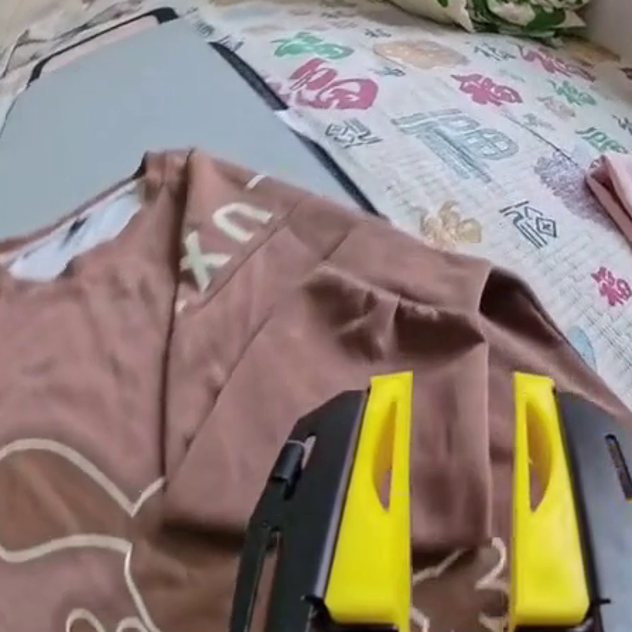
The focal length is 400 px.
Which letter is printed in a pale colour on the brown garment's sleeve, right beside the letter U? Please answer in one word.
X
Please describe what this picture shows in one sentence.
A brown long-sleeved top with cream line designs lies partly over a flat grey panel on a bed cover printed with colourful characters, with a gripper's two yellow fingers in the foreground.
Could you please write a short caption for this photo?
A yellow-and-black gripper reaches toward a brown garment lying on a patterned bed cover.
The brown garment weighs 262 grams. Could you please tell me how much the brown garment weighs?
262 grams
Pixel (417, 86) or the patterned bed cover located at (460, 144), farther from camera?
pixel (417, 86)
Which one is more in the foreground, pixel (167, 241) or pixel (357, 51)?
pixel (167, 241)
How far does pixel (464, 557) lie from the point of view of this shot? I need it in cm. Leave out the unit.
25.1
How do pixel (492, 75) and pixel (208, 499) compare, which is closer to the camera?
pixel (208, 499)
